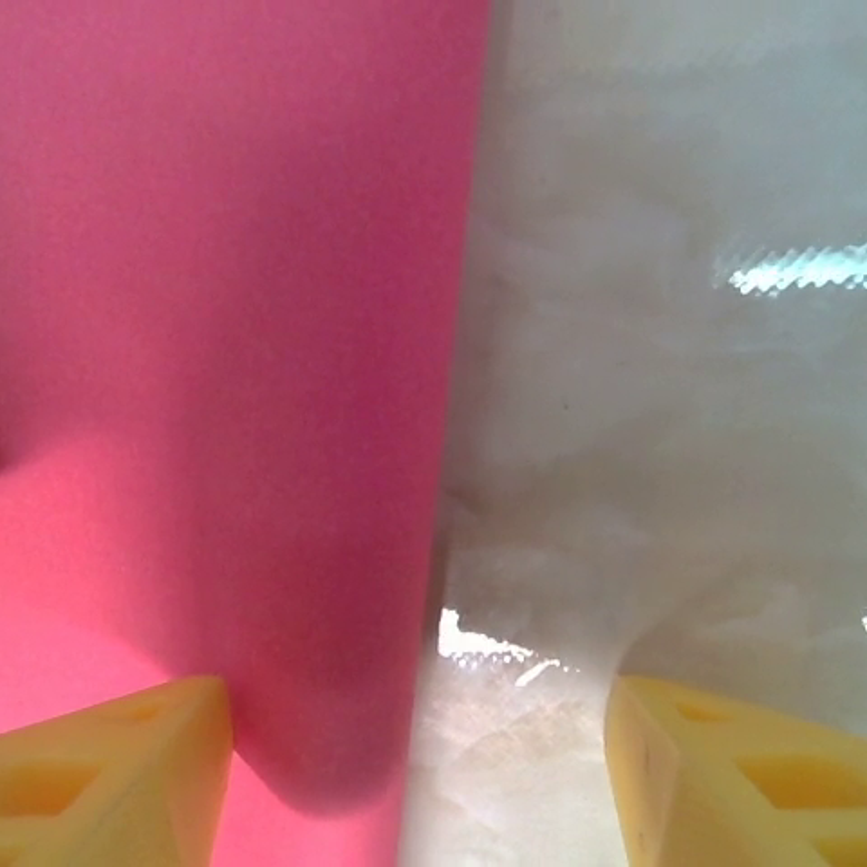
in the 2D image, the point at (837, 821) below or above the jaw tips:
below
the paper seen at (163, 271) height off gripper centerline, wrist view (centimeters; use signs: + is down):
-5
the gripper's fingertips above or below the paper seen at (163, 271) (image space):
below
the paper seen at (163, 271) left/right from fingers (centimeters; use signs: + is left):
3
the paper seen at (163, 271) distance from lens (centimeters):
8
